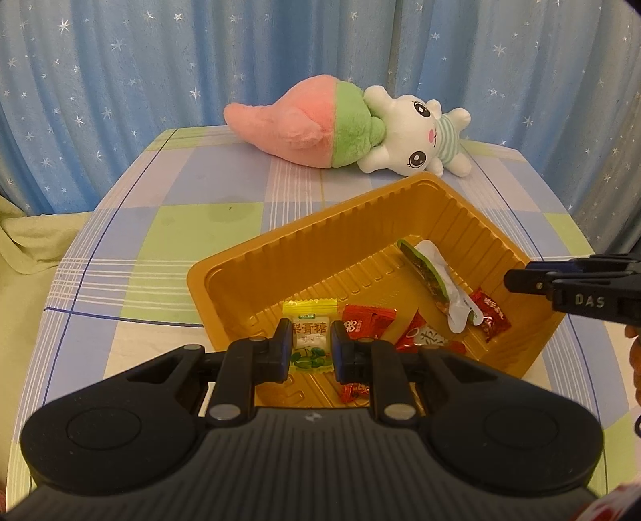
Give me the depth of the orange tray @ (305, 237).
Answer:
Roughly 256 millimeters
Assess if the point at (335, 209) is at a larger distance from the camera than the point at (329, 477).
Answer:
Yes
Would the point at (315, 55) be more than 220 millimeters from the camera in this shot?
Answer:
Yes
